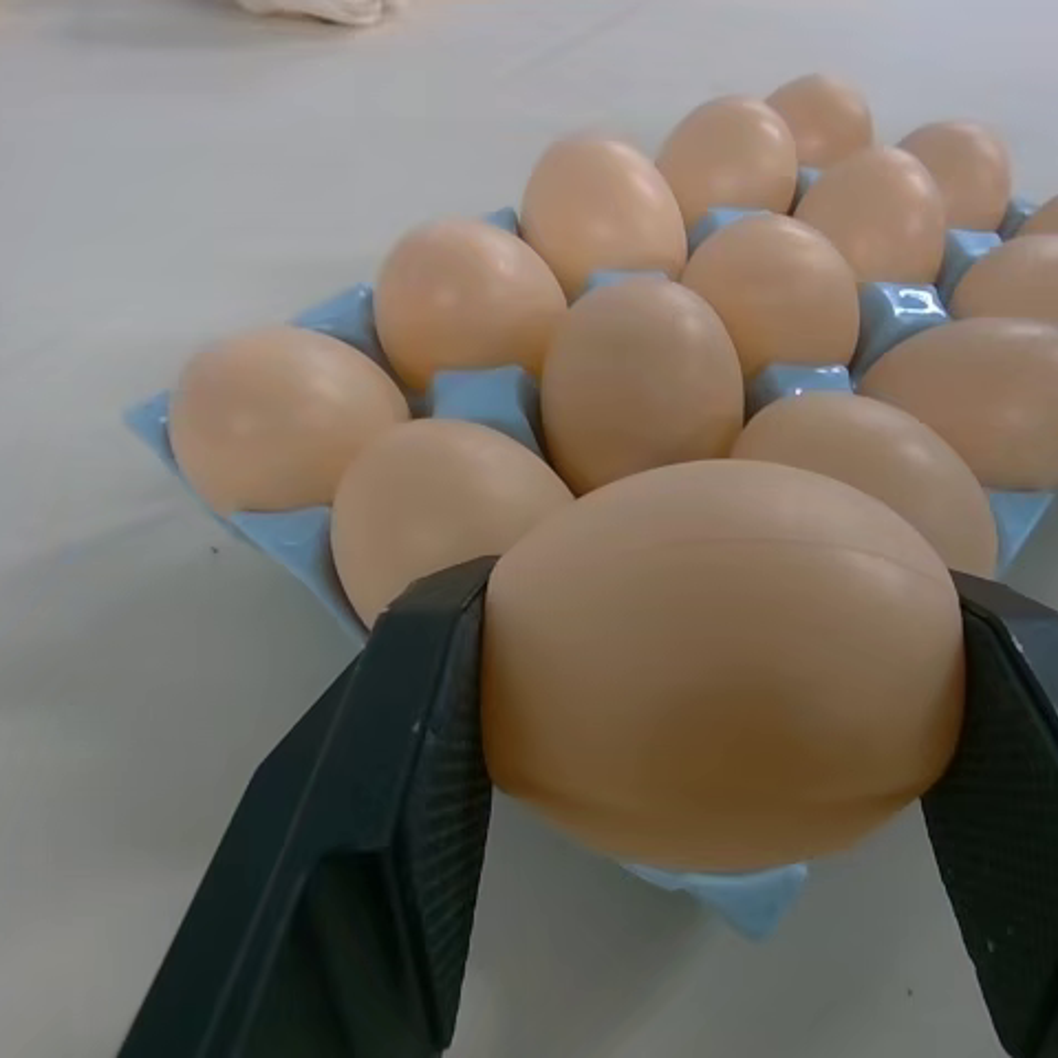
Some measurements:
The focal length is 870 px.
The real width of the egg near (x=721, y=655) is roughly 4 cm.
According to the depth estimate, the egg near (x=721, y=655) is 8 cm from the camera.
